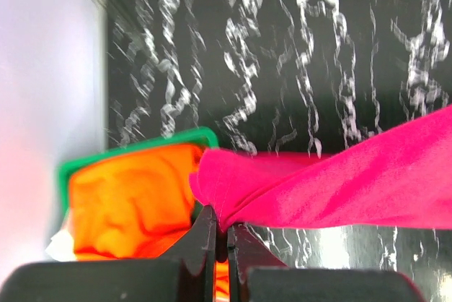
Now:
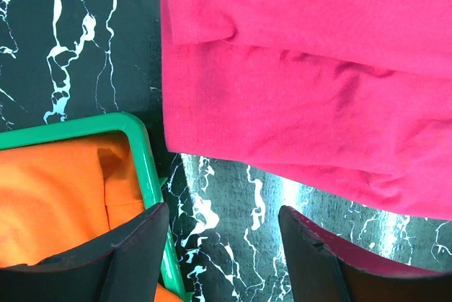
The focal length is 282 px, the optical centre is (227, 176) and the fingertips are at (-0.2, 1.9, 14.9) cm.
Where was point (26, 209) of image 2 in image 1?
[154, 179]
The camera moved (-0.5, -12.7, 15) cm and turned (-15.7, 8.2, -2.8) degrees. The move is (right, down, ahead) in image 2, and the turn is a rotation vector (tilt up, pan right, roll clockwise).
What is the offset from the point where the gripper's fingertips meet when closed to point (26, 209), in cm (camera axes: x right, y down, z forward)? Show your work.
In image 1: (154, 179)
Lens distortion: small
Corrected for the turn = (154, 179) rotated by (15.7, -8.2, 2.8) degrees = (107, 93)
Disparity in y = 93 − 209 = -116 px
Pixels from centre = 93 − 176 = -83 px
Depth = (focal length × move down − pixels from centre × move ahead) / disparity = (282 × (-12.7) − (-83) × 15) / (-116) = (-3581.4 − (-1245)) / (-116) = -2336.4 / (-116) = 20.1 cm
Right of the camera ≈ -14.5 cm
Down from the camera ≈ 2.5 cm
Offset = (right, down, depth) − fingertips = (-14.5, 2.5, 20.1) − (-0.2, 1.9, 14.9) = (-14.3, 0.6, 5.2) cm
Is that point where the fingertips would close? no
